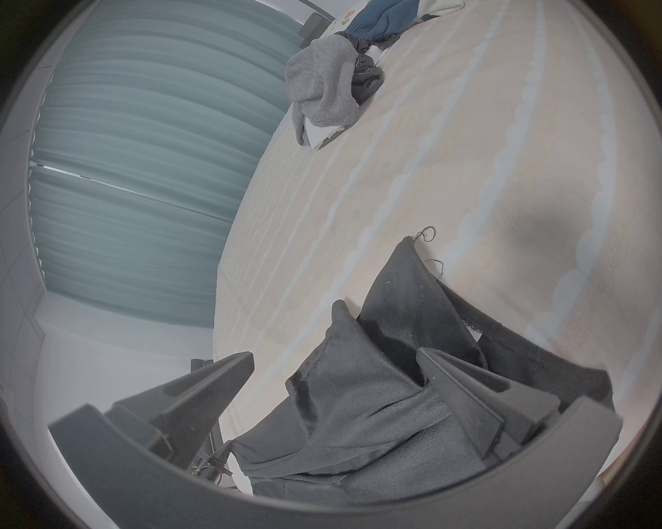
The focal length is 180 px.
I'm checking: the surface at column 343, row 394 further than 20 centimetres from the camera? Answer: No
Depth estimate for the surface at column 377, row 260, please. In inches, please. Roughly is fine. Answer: 6 inches
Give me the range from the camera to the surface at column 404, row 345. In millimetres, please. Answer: 111 millimetres
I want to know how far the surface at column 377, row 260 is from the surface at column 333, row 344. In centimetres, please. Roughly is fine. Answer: 9 centimetres
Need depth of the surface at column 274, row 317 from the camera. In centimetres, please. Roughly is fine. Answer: 29 centimetres
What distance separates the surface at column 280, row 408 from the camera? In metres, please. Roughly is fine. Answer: 0.21 metres
